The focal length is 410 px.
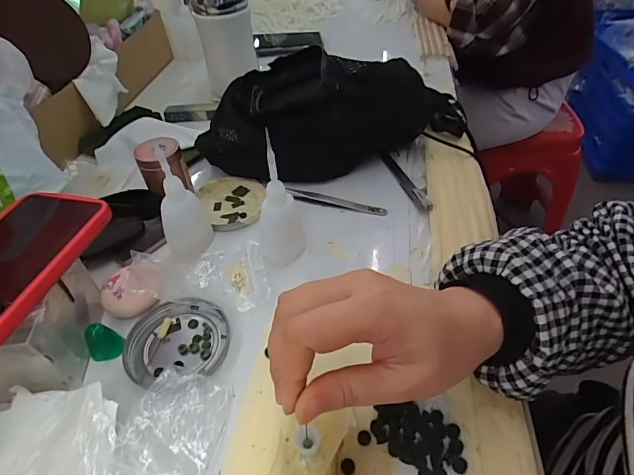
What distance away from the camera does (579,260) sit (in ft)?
0.993

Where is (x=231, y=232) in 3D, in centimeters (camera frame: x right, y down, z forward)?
(-8.5, -0.5, 40.6)

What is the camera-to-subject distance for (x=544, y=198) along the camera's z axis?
5.002 feet

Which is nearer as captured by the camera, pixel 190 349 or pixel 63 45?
pixel 190 349

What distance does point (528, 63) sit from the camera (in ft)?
2.790

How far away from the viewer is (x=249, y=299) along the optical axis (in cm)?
34.6

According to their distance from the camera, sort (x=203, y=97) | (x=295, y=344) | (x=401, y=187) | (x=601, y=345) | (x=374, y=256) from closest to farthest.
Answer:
(x=295, y=344)
(x=601, y=345)
(x=374, y=256)
(x=401, y=187)
(x=203, y=97)

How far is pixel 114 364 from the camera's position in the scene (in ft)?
1.018

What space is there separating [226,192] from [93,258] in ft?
0.489

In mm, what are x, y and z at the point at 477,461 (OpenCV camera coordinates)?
(101, 140, 251)

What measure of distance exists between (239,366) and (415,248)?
190 millimetres

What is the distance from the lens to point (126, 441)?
0.252 metres

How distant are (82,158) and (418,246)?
421 millimetres

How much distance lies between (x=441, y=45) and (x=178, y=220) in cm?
58.1

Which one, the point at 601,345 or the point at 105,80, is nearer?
the point at 601,345

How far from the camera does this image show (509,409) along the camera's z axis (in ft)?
0.888

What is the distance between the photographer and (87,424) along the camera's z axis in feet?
0.836

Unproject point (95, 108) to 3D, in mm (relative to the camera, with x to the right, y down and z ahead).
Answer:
(-285, -165, 526)

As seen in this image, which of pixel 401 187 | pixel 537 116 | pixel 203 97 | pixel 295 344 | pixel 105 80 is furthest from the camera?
pixel 537 116

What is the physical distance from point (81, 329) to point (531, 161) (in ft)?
3.640

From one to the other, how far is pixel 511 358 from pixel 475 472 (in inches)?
2.88

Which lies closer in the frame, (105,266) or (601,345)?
(601,345)

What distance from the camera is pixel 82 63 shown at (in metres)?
0.499
